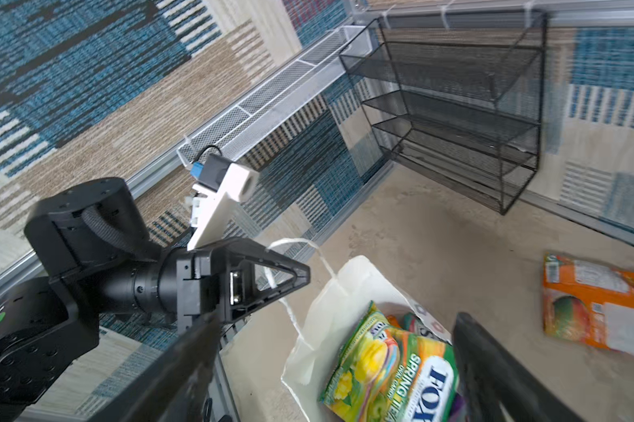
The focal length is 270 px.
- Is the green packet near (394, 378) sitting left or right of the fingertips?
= right
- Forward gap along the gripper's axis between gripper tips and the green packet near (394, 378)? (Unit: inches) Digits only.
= 4.9
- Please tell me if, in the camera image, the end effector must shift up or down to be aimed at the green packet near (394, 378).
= down
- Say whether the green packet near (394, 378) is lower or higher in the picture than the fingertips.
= lower
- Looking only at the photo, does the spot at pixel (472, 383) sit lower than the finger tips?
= yes
